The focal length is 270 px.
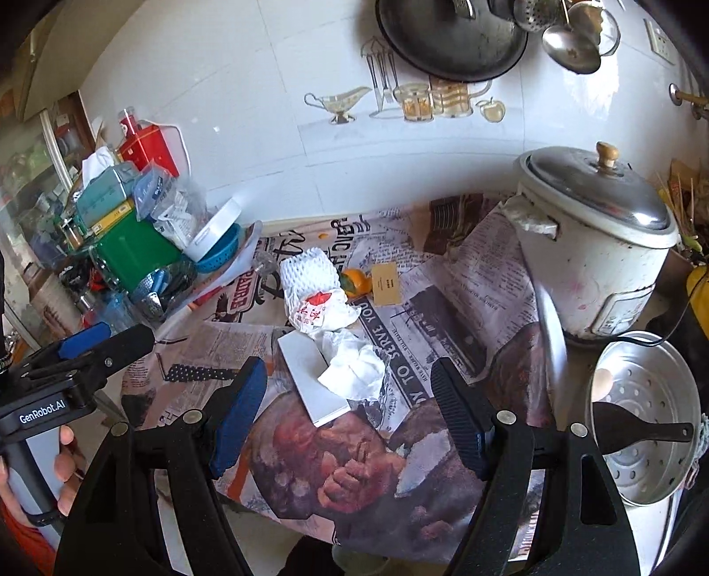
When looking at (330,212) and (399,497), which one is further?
(330,212)

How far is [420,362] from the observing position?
33.8 cm

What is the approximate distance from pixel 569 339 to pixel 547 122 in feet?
1.214

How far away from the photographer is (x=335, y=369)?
0.319 meters

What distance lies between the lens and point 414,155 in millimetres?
451

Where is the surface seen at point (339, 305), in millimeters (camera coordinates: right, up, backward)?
(-10, -18, -369)

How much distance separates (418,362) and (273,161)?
49.9 centimetres

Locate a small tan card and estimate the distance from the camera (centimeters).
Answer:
(386, 282), 39.1 centimeters

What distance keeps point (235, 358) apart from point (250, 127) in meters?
0.472

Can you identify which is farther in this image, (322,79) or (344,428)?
(322,79)

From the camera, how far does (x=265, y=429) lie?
314 mm

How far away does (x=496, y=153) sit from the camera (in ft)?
1.286

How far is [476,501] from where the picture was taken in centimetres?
19.4

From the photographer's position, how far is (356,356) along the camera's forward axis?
33.2 centimetres

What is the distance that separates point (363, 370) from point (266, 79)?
551 mm

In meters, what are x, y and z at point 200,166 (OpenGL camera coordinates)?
(-0.381, 0.330, -0.585)

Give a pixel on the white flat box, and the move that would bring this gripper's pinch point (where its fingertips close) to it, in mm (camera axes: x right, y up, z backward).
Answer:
(312, 381), offset (-45, -77, -206)

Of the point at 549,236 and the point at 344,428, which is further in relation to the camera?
the point at 344,428

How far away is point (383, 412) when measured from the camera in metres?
0.301
